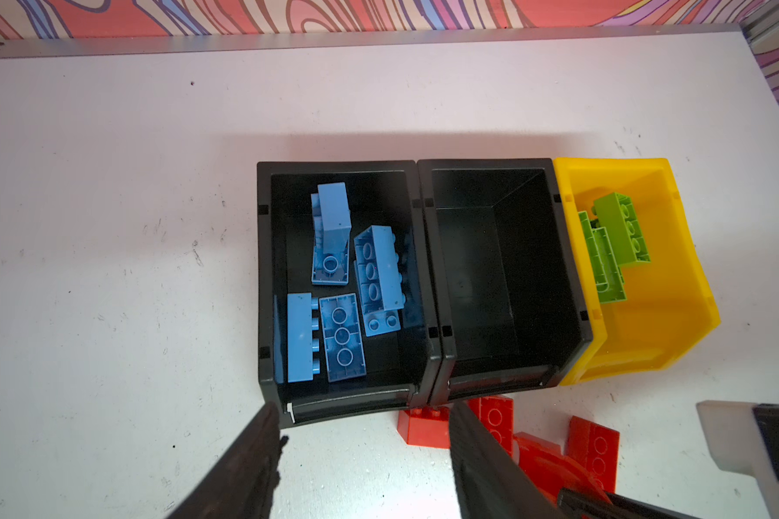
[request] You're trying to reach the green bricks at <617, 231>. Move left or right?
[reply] right
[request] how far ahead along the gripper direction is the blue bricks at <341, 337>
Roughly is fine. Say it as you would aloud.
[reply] one hundred thirty millimetres
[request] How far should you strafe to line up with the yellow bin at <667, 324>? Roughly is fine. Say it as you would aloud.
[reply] right two hundred eighty-seven millimetres
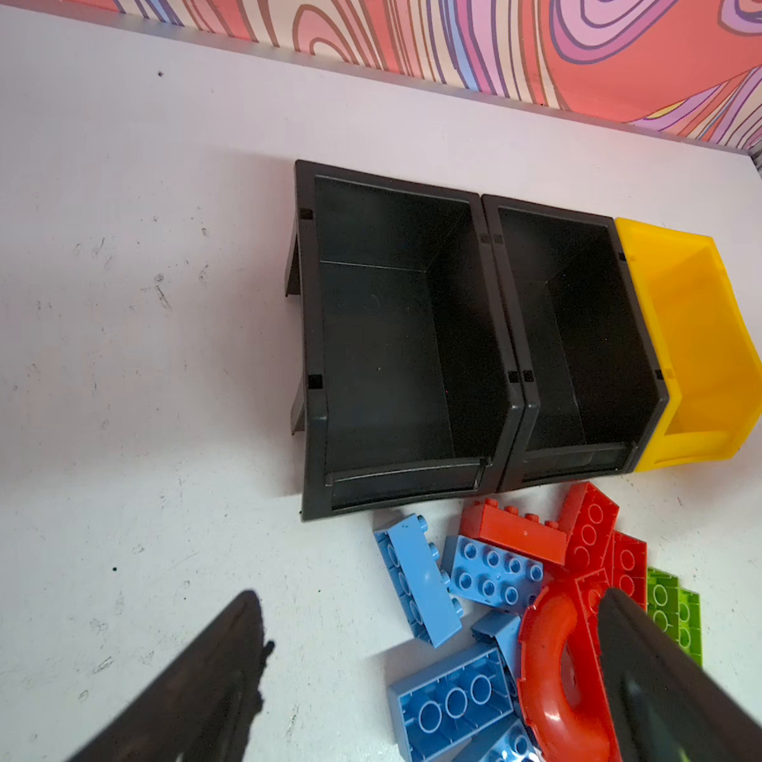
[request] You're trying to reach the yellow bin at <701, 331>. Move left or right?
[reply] right
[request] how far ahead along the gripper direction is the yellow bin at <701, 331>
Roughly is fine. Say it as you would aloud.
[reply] three hundred five millimetres
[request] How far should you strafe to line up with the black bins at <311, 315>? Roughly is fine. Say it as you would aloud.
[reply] left sixty millimetres
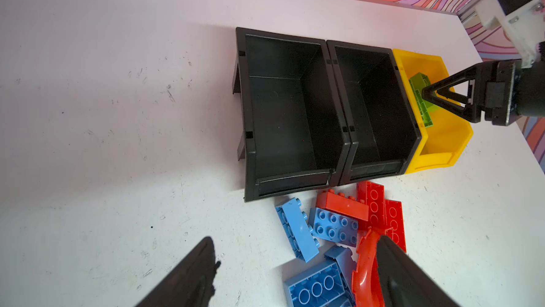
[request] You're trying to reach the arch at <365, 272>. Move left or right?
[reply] right
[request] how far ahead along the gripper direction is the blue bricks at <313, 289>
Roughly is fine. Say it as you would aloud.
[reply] seventy-four millimetres
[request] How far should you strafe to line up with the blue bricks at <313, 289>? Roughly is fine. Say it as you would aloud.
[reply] right twenty-one millimetres
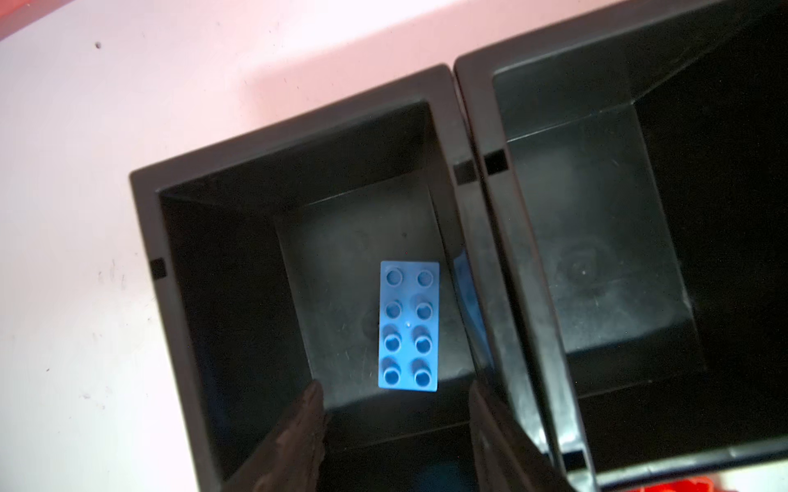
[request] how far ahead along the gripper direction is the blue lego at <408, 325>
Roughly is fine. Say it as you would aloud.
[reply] fifty-two millimetres
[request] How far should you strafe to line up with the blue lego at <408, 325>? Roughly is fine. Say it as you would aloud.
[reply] right seven millimetres
